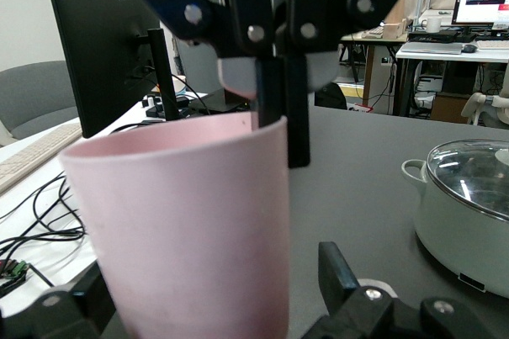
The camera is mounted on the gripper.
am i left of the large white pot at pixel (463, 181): Yes
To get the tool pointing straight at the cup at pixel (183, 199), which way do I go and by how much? Left: 0.5cm, up: 5.5cm
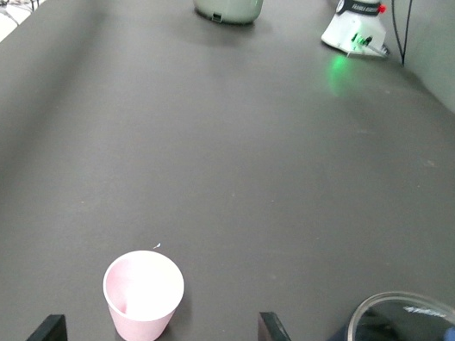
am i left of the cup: No
